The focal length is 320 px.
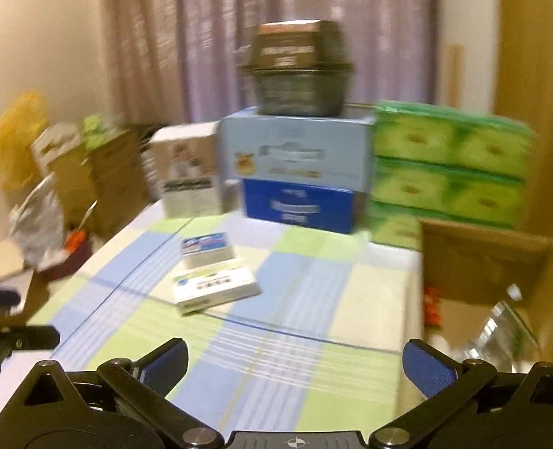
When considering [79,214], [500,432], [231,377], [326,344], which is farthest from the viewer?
[79,214]

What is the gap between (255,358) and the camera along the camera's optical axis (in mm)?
381

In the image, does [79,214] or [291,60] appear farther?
[79,214]

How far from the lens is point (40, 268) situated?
3.095 ft

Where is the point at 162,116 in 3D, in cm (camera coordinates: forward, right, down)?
(176.3, -66.1, -63.4)

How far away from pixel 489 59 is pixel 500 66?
0.130 feet

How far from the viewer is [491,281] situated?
393 mm

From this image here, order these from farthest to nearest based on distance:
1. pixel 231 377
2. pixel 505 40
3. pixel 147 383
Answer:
1. pixel 505 40
2. pixel 231 377
3. pixel 147 383

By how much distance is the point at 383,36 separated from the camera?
4.022 ft

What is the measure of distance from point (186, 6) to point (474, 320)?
5.844ft

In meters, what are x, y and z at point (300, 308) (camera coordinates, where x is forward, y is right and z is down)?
(0.452, 0.034, 0.117)

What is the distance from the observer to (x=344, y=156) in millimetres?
545

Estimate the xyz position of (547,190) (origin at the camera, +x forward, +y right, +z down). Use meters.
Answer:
(0.588, 0.639, -0.105)

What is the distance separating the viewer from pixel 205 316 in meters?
0.450

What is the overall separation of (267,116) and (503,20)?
1.789 feet

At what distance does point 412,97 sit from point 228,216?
1.062 metres

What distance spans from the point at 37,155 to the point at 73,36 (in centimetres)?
87.3

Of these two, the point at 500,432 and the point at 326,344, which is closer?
the point at 500,432

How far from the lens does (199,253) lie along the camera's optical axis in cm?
54.3

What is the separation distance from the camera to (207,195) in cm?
68.3

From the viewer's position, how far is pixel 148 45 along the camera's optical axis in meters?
1.567

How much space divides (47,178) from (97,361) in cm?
96.7
